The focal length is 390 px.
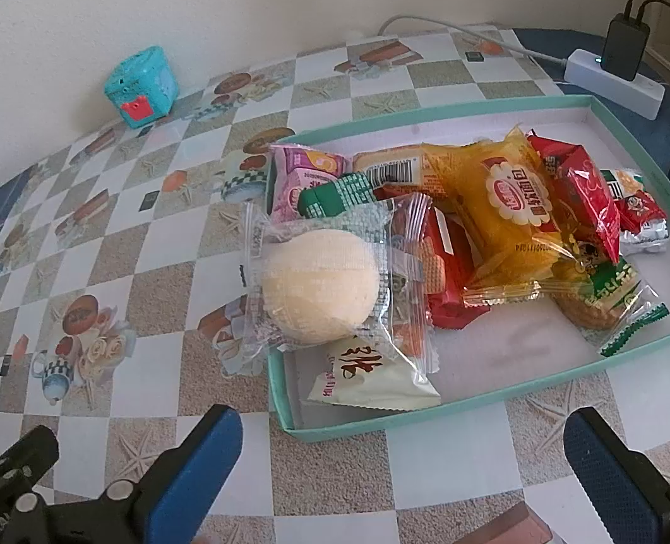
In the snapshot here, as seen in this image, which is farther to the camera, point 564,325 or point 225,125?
point 225,125

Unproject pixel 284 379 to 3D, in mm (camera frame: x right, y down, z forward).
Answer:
(-29, 58, 205)

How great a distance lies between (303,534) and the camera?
0.170 m

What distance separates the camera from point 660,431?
5.80 inches

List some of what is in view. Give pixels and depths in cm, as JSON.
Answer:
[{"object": "white packet", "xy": [367, 377], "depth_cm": 17.8}, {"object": "teal shallow tray", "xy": [664, 189], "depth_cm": 21.0}, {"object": "pink packet", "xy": [300, 176], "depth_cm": 25.4}, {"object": "red packet", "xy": [579, 194], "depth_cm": 16.2}, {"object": "black charger", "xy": [622, 60], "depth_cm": 27.4}, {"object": "yellow packet", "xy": [512, 209], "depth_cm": 17.6}]

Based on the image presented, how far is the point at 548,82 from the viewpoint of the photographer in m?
0.340

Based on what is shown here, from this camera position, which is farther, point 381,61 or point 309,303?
point 381,61

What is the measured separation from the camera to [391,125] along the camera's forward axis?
1.002 feet

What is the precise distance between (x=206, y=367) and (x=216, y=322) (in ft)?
0.107

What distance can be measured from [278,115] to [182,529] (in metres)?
0.391

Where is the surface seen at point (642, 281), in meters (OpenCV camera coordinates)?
(0.179, 0.003, 0.176)

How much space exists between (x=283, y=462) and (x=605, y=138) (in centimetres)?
36.0

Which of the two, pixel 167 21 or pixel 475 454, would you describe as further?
pixel 167 21

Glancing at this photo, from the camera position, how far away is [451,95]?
35.1 centimetres

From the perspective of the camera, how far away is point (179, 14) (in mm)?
415

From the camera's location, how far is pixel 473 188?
0.194 m

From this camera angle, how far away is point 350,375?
0.182 m

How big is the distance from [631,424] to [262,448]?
0.212 meters
